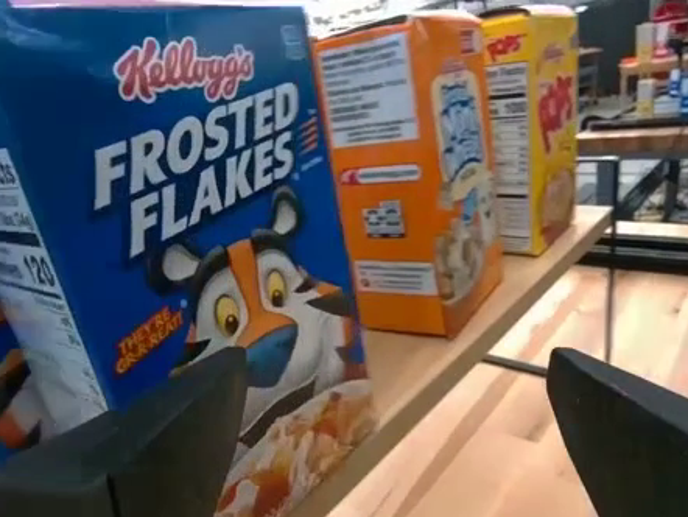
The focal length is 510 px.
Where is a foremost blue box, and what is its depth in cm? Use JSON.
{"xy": [131, 145], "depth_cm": 9.4}
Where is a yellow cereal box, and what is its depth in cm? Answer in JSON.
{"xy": [530, 31], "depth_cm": 23.8}
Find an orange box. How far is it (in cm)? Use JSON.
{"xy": [402, 78], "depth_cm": 17.5}
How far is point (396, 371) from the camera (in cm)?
19.3
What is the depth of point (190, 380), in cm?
8.6
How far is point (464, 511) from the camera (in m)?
0.310
